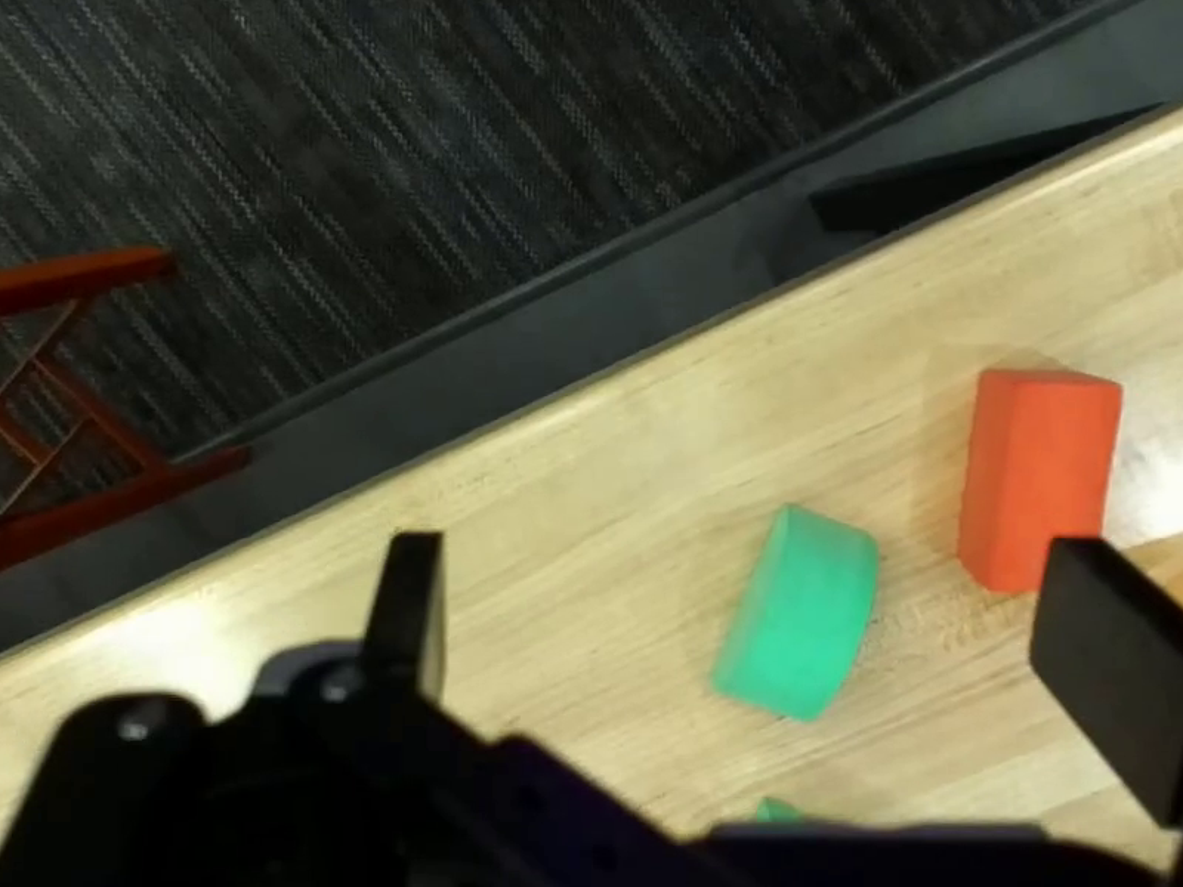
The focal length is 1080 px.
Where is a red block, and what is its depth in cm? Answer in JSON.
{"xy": [1047, 413], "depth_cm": 37.1}
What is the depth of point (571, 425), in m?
0.423
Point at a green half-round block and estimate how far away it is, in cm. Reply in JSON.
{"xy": [790, 649], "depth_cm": 39.1}
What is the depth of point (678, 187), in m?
1.376
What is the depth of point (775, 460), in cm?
42.1
